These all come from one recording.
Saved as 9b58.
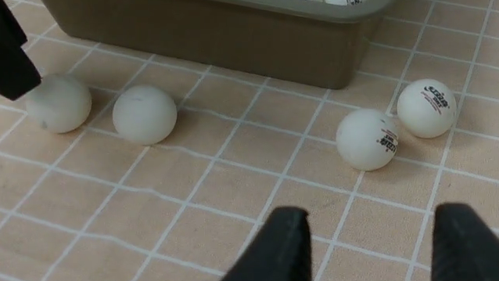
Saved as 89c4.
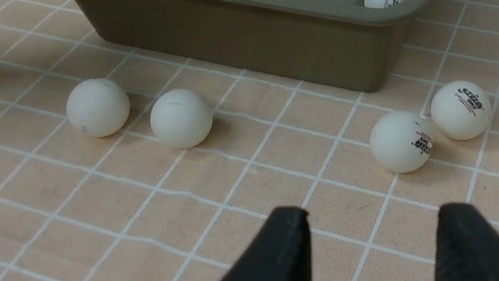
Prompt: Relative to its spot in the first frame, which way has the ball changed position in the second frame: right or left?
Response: Right.

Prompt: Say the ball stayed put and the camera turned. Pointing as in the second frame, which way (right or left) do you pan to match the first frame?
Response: Right.

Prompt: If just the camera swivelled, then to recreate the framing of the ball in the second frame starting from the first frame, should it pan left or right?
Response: Left.

